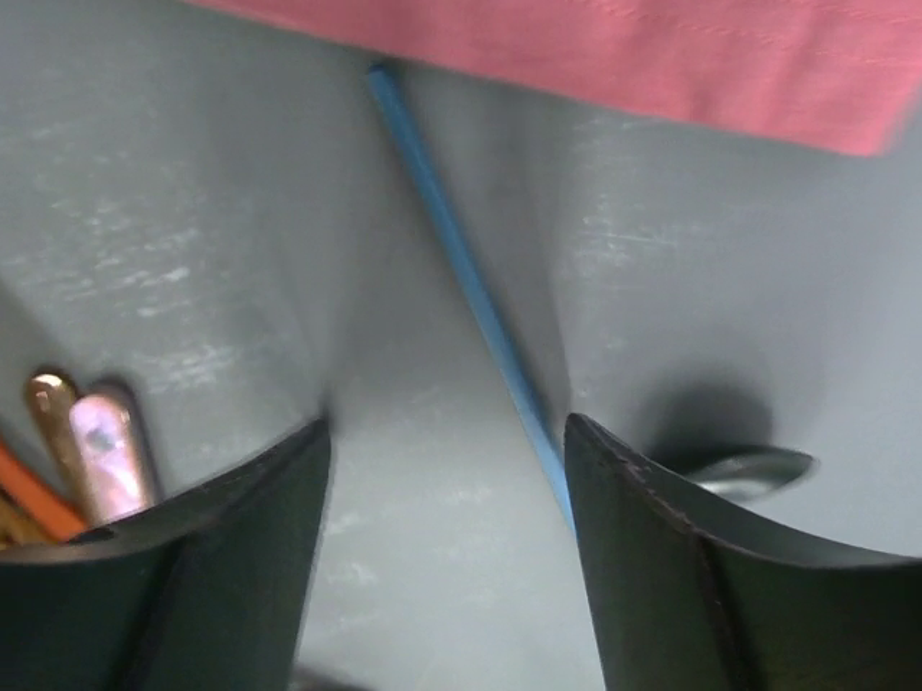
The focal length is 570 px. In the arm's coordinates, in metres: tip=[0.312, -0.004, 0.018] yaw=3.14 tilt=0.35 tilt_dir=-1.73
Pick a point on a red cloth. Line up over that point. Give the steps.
Red cloth: pixel (817, 72)
Going straight down, the gripper lands at: (446, 419)
Error right in the image ≈ 0.065 m
Error up in the image ≈ 0.086 m
Image right, in the arm's axes = (cos(yaw), sin(yaw)) = (cos(3.14), sin(3.14)) = (-1.000, 0.002)
Image up, in the arm's axes = (-sin(yaw), cos(yaw)) = (-0.002, -1.000)
Move = error right × image right + error up × image up = 0.065 × (-1.000, 0.002) + 0.086 × (-0.002, -1.000) = (-0.065, -0.086) m
Goal = tip + move = (0.312, -0.004) + (-0.065, -0.086) = (0.247, -0.090) m
Distance to move = √((-0.065)² + (-0.086)²) = 0.108 m
Already lined up (within 0.02 m)? 0.108 ≥ 0.02, so no
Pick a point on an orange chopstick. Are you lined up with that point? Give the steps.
Orange chopstick: pixel (26, 490)
Going straight down, the gripper lands at: (446, 419)
Error right in the image ≈ -0.115 m
Error up in the image ≈ -0.018 m
Image right, in the arm's axes = (cos(yaw), sin(yaw)) = (cos(3.14), sin(3.14)) = (-1.000, 0.002)
Image up, in the arm's axes = (-sin(yaw), cos(yaw)) = (-0.002, -1.000)
Move = error right × image right + error up × image up = -0.115 × (-1.000, 0.002) + (-0.018) × (-0.002, -1.000) = (0.115, 0.018) m
Goal = tip + move = (0.312, -0.004) + (0.115, 0.018) = (0.427, 0.014) m
Distance to move = √(0.115² + 0.018²) = 0.116 m
Lined up (within 0.02 m)? 0.116 ≥ 0.02, so no
